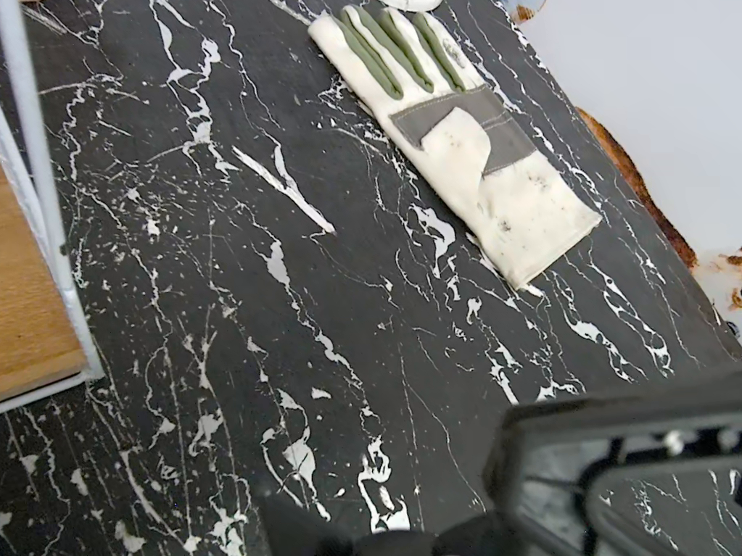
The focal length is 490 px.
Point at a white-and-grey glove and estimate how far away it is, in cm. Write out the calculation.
Pixel: (406, 67)
Endpoints: (355, 6), (558, 256)
Size in pixels = sqrt((558 - 355)^2 + (256 - 6)^2) = 322 px
True size ≈ 25.8 cm
Depth = focal length * true size / size in pixels = 490 * 25.8 / 322 = 39.3 cm
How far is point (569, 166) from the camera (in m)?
0.46
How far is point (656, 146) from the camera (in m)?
0.52
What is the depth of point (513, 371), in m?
0.34
